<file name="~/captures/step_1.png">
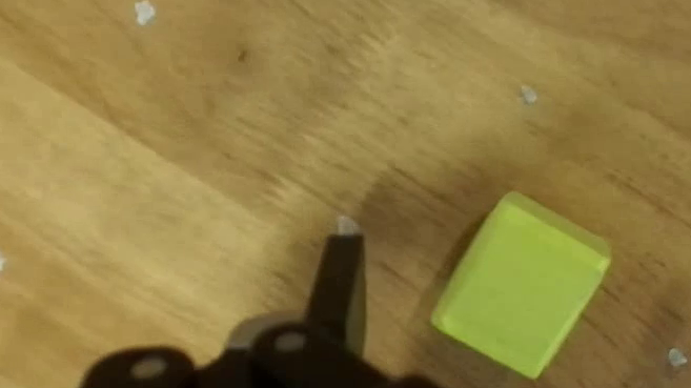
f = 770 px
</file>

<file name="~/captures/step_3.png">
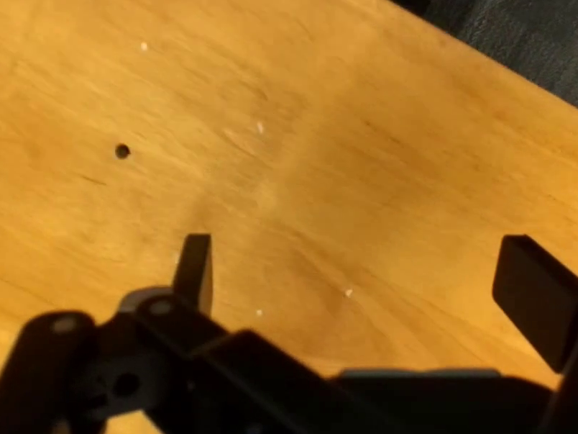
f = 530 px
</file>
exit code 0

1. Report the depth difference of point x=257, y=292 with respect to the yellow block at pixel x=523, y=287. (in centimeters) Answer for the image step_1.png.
3.2 cm
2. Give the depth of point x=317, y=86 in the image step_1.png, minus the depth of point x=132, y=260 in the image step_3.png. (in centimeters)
-13.4 cm
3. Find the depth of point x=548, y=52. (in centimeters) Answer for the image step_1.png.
18.6 cm
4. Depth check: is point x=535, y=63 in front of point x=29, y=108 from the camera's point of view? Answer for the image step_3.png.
No
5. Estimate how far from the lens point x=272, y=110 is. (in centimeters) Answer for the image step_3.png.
31.3 cm
